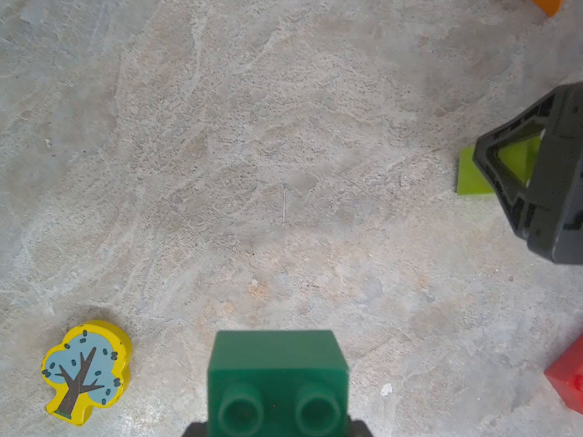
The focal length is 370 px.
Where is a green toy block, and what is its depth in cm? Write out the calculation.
Location: (275, 374)
Endpoints: (208, 434), (345, 434)
Apparent size = 345 - 208 = 137 px
Actual size ~ 2.9 cm
Depth = focal length * actual size / apparent size = 370 * 2.9 / 137 = 7.8 cm
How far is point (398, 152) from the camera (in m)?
0.25
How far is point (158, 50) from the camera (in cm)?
23.5
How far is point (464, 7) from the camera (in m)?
0.26
